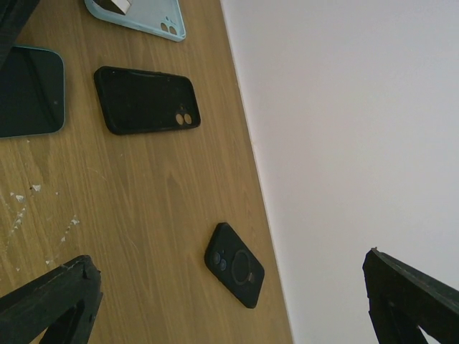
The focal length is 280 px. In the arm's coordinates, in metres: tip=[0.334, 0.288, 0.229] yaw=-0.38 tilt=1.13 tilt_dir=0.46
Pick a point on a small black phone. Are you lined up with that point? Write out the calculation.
Small black phone: at (228, 258)
Spot straight below the gripper: (5, 262)
Gap right in the picture: about 0.275 m
Gap up in the picture: about 0.000 m
Picture right, in the arm's axes = (cos(yaw), sin(yaw)) = (cos(-0.38), sin(-0.38)) = (0.929, -0.371)
Picture up, in the arm's axes = (-sin(yaw), cos(yaw)) = (0.371, 0.929)
Move = gap right * picture right + gap up * picture up = 0.275 * (0.929, -0.371) + 0.000 * (0.371, 0.929) = (0.255, -0.102) m
New position = tip + move = (0.334, 0.288) + (0.255, -0.102) = (0.589, 0.186) m
Distance to move = sqrt(0.255^2 + (-0.102)^2) = 0.275 m
Lined up (within 0.02 m)? 0.275 >= 0.02, so no
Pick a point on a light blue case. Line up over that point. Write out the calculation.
Light blue case: at (155, 17)
Spot straight below the gripper: (5, 262)
Gap right in the picture: about 0.109 m
Gap up in the picture: about 0.318 m
Picture right, in the arm's axes = (cos(yaw), sin(yaw)) = (cos(-0.38), sin(-0.38)) = (0.929, -0.371)
Picture up, in the arm's axes = (-sin(yaw), cos(yaw)) = (0.371, 0.929)
Move = gap right * picture right + gap up * picture up = 0.109 * (0.929, -0.371) + 0.318 * (0.371, 0.929) = (0.219, 0.255) m
New position = tip + move = (0.334, 0.288) + (0.219, 0.255) = (0.553, 0.543) m
Distance to move = sqrt(0.219^2 + 0.255^2) = 0.336 m
Lined up to begin with (within 0.02 m)? 0.336 >= 0.02, so no
